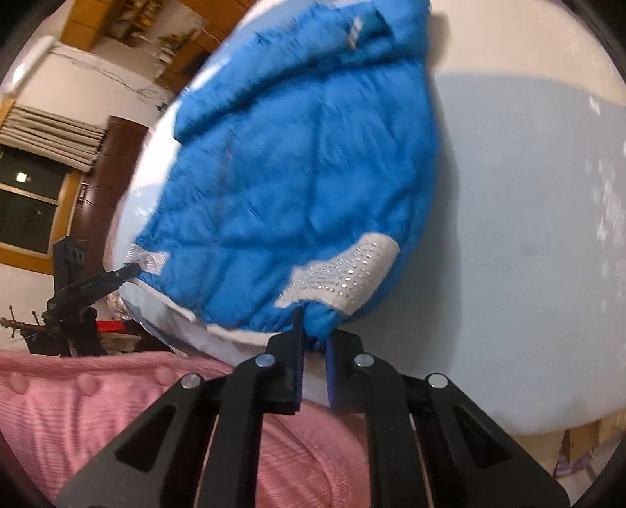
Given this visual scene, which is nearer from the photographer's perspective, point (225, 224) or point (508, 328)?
point (508, 328)

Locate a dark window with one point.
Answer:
[27,211]

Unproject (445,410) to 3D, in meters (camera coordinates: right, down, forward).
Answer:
(0.040, 0.046, 0.054)

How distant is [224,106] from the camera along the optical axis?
0.929ft

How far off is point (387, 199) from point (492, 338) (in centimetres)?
12.4

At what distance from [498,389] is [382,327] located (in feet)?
0.357

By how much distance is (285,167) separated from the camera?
0.205 metres

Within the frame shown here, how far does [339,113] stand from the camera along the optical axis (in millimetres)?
187

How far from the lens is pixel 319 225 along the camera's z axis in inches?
6.91

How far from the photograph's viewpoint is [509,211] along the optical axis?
0.132m

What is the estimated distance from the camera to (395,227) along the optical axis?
142 millimetres

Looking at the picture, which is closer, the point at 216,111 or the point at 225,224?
the point at 225,224

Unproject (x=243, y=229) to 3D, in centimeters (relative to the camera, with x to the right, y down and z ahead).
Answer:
(-6.6, -2.6, 21.9)

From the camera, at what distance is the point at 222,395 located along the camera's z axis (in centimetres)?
6.5

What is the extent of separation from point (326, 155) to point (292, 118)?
71 millimetres

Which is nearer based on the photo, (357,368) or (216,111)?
(357,368)

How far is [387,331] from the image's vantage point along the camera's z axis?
0.170 m

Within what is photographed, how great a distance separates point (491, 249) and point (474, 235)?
0.056 feet
